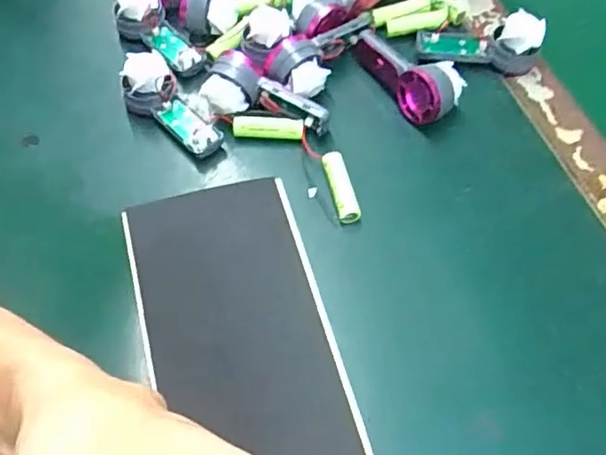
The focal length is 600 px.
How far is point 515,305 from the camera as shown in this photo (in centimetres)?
36.6

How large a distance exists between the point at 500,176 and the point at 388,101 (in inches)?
3.97

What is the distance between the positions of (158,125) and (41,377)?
0.267m

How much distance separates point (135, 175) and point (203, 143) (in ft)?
0.175

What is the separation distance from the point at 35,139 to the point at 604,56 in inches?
18.08

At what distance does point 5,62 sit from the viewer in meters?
0.470

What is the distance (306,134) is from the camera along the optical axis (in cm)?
43.9

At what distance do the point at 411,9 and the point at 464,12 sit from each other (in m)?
0.045

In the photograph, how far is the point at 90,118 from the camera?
450 mm

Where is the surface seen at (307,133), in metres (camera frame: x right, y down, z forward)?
(0.004, -0.069, 0.440)

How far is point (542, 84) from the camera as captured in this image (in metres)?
0.459

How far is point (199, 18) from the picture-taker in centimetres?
46.8

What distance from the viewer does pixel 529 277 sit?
373 millimetres

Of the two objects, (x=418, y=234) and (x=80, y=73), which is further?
(x=80, y=73)

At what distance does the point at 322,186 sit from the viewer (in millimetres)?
411

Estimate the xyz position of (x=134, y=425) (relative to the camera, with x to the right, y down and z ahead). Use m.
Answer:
(-0.052, 0.061, 0.184)

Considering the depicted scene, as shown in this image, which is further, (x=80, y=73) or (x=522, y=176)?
(x=80, y=73)

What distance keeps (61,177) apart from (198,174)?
96 mm

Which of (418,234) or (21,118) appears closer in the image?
(418,234)

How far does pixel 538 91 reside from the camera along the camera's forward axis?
45.7cm

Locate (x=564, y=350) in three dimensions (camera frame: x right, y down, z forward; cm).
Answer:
(15.3, 7.2, 34.9)
